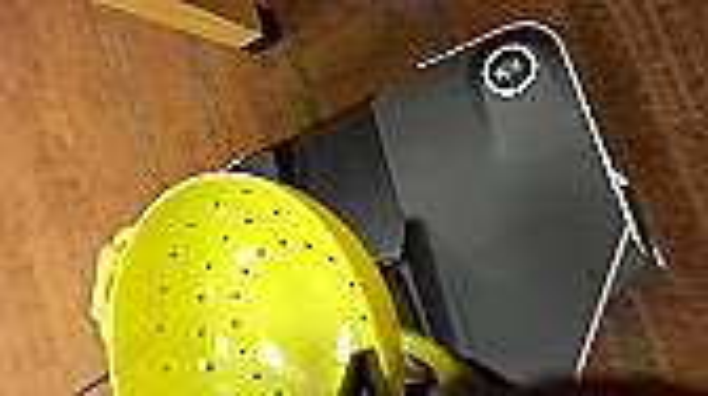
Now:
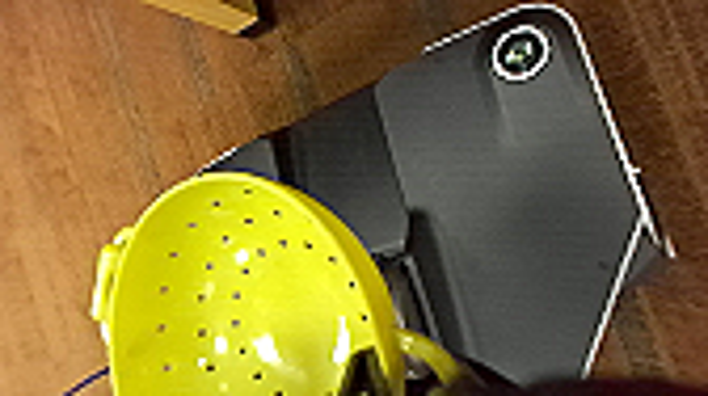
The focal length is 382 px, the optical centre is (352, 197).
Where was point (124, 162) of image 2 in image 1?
[133, 171]
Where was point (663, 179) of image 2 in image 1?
[657, 187]
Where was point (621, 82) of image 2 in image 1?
[613, 94]
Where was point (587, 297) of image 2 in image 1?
[577, 304]
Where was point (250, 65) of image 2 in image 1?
[255, 78]
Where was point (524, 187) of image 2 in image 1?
[515, 197]
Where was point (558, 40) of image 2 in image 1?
[545, 56]
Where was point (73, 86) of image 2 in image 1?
[85, 98]
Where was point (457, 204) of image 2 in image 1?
[451, 213]
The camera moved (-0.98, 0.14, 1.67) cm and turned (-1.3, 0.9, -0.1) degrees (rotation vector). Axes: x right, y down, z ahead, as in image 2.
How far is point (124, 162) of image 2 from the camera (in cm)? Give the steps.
In image 1: (133, 171)
Lens distortion: small
Corrected for the turn = (133, 171) rotated by (1.3, -0.9, 0.1) degrees = (125, 162)
Disparity in x = 125 − 124 = 1 px, too small to triangulate
Estimated depth ≈ 123.5 cm
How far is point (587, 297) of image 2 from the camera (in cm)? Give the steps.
In image 1: (577, 304)
Lens distortion: small
Corrected for the turn = (577, 304) rotated by (1.3, -0.9, 0.1) degrees = (567, 294)
Disparity in x = 567 − 587 = -20 px
Pixels from centre = 567 − 352 = 215 px
Depth = (focal length × move right − pixels from centre × move ahead) ÷ disparity = (382 × (-0.98) − 215 × 1.67) ÷ (-20) = (-374.36 − 359.05) ÷ (-20) = -733.41 ÷ (-20) = 36.7 cm
